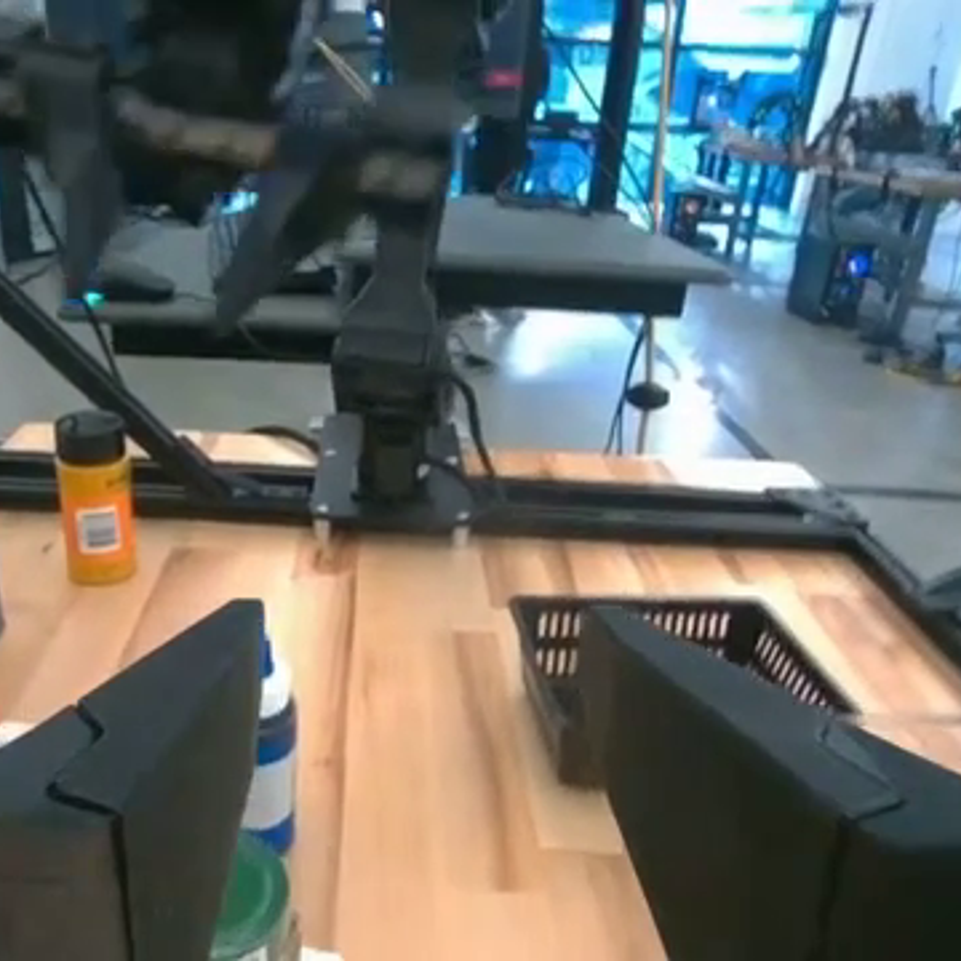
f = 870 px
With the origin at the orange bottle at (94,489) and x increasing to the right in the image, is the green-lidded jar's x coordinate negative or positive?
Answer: Positive.
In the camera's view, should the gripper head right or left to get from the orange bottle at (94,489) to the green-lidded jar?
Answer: Right.
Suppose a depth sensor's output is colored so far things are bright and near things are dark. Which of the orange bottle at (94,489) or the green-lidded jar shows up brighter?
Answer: The orange bottle.
